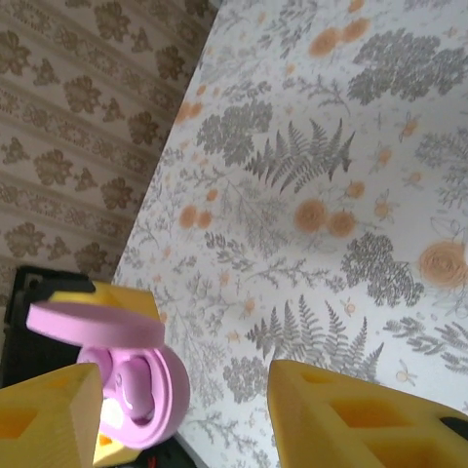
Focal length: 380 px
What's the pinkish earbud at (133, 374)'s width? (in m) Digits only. 0.013
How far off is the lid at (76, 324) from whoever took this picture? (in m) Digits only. 0.125
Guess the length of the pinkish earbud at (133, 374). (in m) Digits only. 0.021
